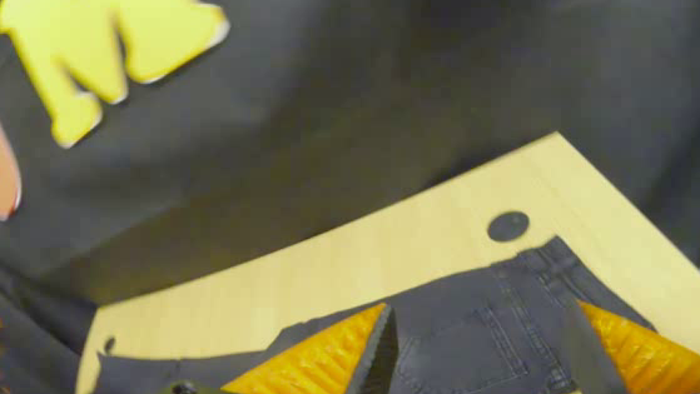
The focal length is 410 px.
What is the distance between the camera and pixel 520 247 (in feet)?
1.37

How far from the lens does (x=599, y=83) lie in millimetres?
491

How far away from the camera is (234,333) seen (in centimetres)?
54.6

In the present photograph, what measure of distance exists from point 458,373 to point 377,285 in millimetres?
172

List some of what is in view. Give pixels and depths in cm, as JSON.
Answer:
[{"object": "table", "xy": [269, 288], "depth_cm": 58.6}]

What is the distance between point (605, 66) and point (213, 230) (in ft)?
2.32

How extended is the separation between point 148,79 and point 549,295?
1.981ft

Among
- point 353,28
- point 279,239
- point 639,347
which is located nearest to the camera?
point 639,347

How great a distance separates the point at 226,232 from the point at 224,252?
0.06m

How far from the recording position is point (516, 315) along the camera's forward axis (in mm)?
348

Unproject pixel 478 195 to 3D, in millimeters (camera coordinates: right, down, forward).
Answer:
(173, 0, 522)

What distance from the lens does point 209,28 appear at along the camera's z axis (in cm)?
48.5

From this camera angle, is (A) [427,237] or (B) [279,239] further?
(B) [279,239]

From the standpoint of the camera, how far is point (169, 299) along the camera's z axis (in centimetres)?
74.2

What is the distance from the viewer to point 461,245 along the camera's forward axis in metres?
0.47

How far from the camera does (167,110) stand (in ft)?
1.84

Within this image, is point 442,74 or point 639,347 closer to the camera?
point 639,347

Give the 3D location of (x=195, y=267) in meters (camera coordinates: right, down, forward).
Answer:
(-0.308, 0.158, 0.740)
